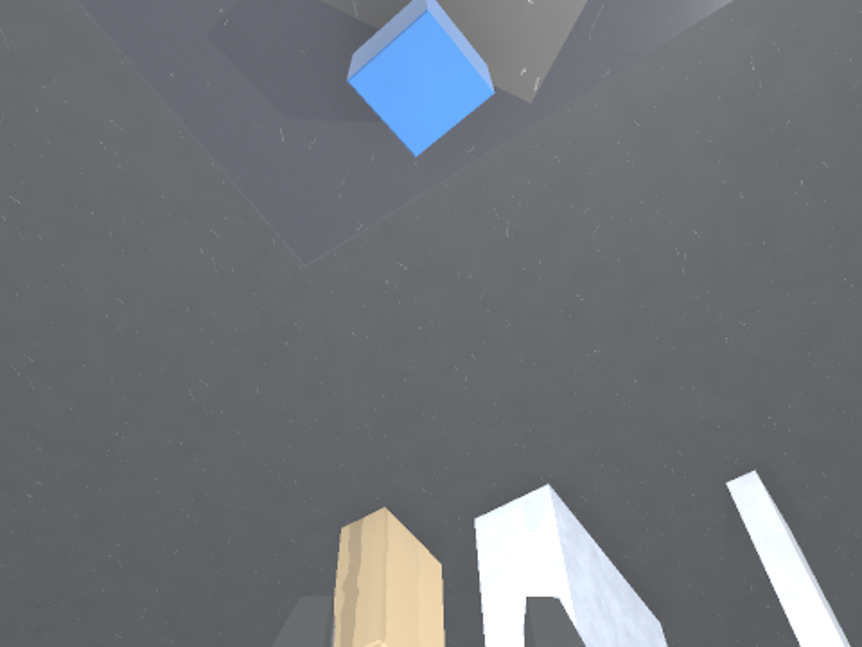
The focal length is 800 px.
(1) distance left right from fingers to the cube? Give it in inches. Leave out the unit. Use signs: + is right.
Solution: -0.2
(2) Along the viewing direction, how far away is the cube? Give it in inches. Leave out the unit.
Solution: 15.2
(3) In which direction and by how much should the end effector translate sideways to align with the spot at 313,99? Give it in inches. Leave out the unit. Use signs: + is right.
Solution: -2.6
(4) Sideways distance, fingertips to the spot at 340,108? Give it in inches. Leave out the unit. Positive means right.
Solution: -2.0
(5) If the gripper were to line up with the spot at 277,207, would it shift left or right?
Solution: left
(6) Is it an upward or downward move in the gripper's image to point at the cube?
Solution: up
